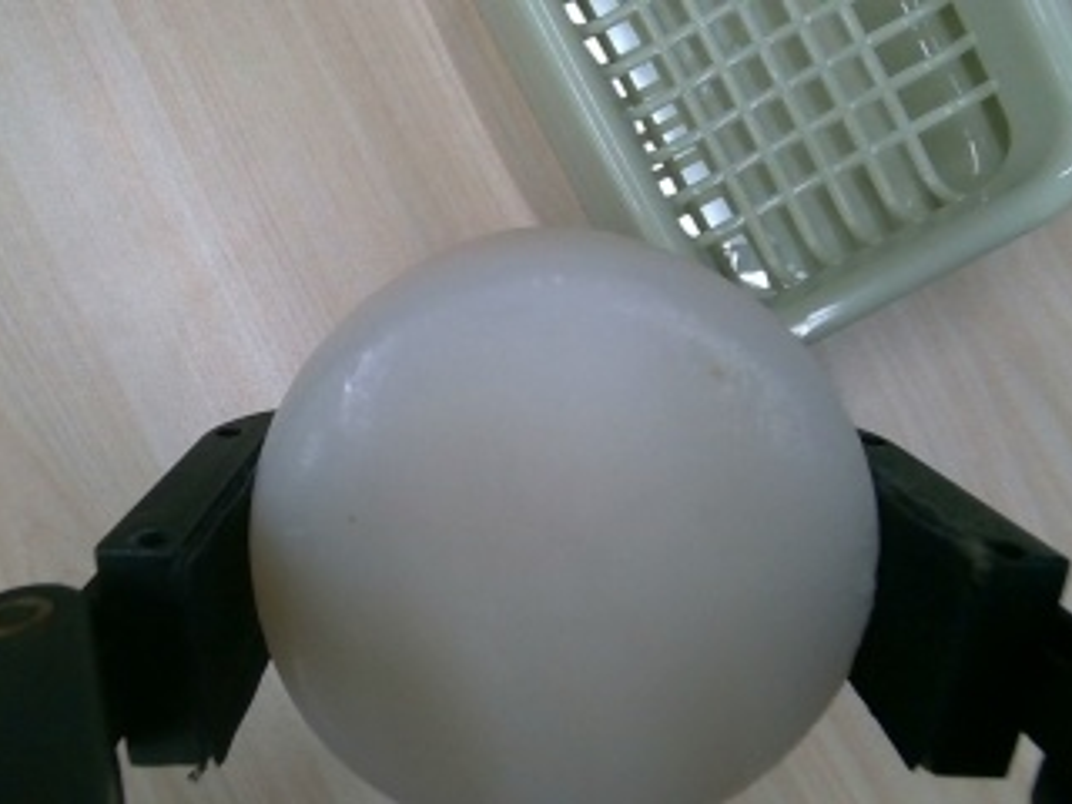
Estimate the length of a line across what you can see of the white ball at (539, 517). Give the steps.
Physical size ≈ 6.3 cm
Edge pixels: (252, 517), (872, 517)
Apparent size = 872 - 252 = 620 px
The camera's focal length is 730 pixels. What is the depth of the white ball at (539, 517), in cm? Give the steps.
Depth = focal length · physical size / apparent size = 730 · 6.3 / 620 = 7.4 cm
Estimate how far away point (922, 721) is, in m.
0.07
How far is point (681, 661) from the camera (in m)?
0.07
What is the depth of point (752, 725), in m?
0.07
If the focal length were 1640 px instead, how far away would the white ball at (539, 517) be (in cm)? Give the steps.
Depth = focal length · physical size / apparent size = 1640 · 6.3 / 620 = 16.7 cm
